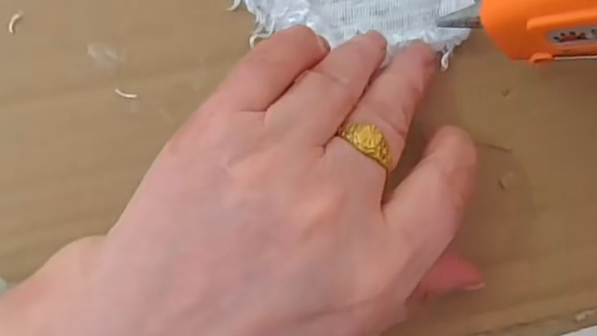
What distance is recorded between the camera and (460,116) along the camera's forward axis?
21.3 cm

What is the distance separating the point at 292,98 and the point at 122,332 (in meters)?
0.073

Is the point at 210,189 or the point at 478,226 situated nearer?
the point at 210,189

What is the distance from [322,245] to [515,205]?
0.096 meters

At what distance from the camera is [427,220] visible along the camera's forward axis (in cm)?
16.1

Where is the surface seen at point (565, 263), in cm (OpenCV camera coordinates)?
(9.6, 3.4, 21.0)

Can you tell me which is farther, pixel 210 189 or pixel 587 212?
pixel 587 212

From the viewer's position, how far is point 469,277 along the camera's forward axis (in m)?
0.196

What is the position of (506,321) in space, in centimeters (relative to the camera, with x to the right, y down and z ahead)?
(7.3, 5.3, 20.9)

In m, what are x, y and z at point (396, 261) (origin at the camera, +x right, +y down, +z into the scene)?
(0.025, 0.024, 0.154)

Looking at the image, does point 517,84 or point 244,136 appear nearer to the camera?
point 244,136

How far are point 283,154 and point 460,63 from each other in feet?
0.311

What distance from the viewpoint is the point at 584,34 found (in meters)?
0.162

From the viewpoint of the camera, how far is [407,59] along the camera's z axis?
7.98 inches

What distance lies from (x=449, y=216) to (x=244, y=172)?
0.059m

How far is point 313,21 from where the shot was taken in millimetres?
213

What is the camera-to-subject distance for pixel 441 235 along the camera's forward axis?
0.164 m

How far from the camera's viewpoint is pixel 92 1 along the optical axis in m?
0.222

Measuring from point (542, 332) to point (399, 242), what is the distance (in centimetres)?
9.0

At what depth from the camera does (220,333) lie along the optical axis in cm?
15.2

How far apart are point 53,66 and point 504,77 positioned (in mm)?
163
